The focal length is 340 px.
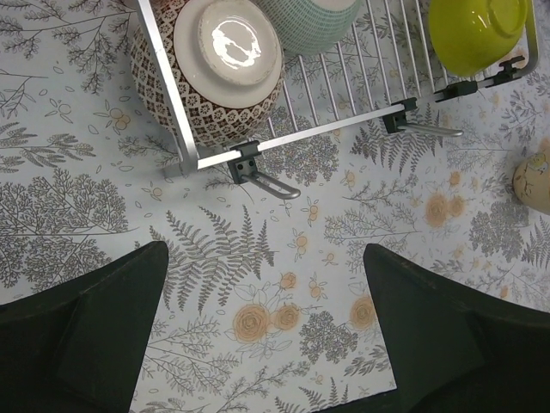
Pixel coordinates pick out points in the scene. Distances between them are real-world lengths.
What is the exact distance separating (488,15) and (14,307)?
0.434 metres

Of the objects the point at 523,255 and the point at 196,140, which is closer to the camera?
the point at 196,140

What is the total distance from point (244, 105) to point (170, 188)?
11.4cm

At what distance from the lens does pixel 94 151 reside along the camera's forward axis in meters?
0.270

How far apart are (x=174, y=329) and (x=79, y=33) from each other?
0.850 feet

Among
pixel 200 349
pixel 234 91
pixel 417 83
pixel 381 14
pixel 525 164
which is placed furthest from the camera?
pixel 525 164

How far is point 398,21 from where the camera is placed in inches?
15.83

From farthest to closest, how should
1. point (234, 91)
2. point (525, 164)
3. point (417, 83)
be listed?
point (525, 164)
point (417, 83)
point (234, 91)

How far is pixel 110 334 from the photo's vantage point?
0.098 m

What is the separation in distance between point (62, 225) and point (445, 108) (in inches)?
18.24

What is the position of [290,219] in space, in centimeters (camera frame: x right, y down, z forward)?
(2.4, 1.1, 35.4)

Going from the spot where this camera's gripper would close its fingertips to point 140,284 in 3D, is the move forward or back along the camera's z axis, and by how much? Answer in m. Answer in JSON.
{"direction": "back", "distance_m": 0.028}

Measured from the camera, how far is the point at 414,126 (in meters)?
0.324

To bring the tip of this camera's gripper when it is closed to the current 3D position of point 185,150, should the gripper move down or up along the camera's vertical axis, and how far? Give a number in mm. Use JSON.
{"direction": "up", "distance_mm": 55}

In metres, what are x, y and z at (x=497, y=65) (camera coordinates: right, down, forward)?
(0.334, -0.210, 0.486)

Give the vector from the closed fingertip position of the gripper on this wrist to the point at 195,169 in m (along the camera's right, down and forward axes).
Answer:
(-0.046, -0.044, 0.070)

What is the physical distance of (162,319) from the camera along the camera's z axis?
30.2cm

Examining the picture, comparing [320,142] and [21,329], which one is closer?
[21,329]

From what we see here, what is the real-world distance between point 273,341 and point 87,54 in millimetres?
313

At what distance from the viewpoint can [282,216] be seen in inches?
13.72

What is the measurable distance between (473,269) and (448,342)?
1.615 ft

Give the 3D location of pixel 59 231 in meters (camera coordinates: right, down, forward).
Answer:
(-0.164, 0.018, 0.263)

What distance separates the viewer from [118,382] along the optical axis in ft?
0.338

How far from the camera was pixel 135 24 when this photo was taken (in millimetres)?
278

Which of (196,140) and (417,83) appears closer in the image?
(196,140)

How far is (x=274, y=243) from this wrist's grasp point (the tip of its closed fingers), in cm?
19.8

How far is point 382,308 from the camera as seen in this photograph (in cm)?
12.7
